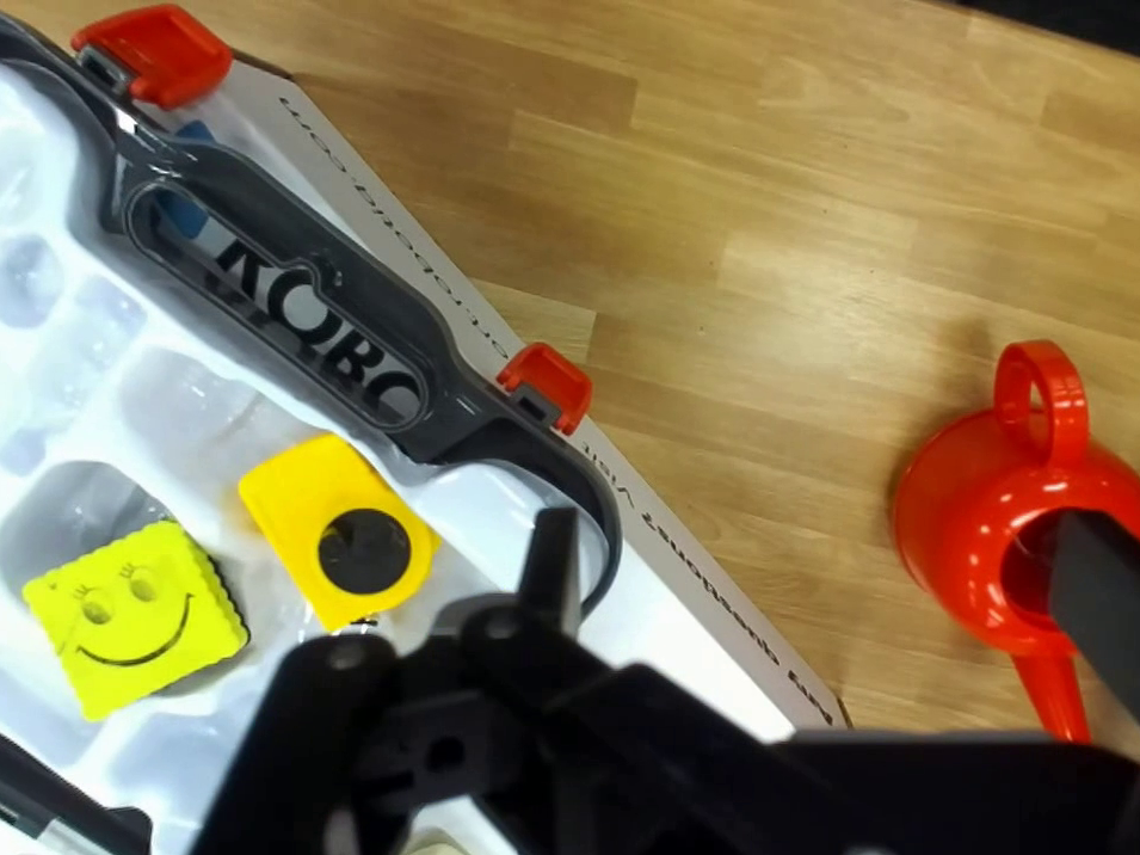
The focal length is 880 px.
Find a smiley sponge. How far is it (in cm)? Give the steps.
Position in the image: (136, 620)
Opposite edges: (103, 547), (168, 685)
Apparent size = √((168 − 103)² + (685 − 547)²) = 153 px
Actual size ≈ 5.1 cm
Depth = focal length × actual size / apparent size = 880 × 5.1 / 153 = 29.3 cm
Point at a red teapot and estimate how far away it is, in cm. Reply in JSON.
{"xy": [961, 527], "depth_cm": 38.0}
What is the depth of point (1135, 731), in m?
0.483
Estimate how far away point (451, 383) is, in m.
0.276
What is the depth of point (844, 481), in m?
0.448
